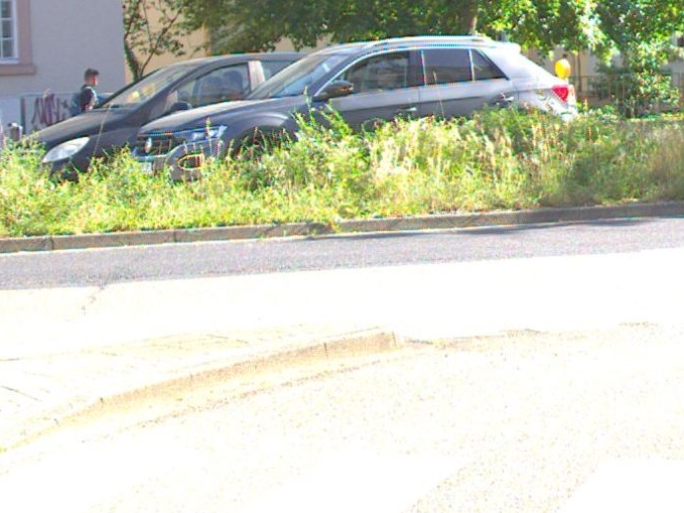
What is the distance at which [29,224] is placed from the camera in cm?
2707

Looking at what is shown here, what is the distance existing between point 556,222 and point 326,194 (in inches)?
74.4

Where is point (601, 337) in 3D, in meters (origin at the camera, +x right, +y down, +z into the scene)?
(1.36, 0.42, 18.11)

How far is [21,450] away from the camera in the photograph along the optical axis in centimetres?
1321

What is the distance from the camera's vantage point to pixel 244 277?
77.1 feet

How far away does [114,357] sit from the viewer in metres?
17.3

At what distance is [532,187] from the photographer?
2871cm

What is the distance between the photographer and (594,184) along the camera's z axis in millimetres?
28931

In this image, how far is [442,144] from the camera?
2896cm

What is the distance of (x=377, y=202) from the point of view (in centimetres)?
2809

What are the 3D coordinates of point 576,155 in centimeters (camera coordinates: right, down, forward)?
(198, -85, 2916)

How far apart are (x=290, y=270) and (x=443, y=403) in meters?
9.62

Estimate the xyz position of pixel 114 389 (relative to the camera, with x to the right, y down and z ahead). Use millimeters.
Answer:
(-965, 561, 14805)

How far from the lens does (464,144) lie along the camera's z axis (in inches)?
1147
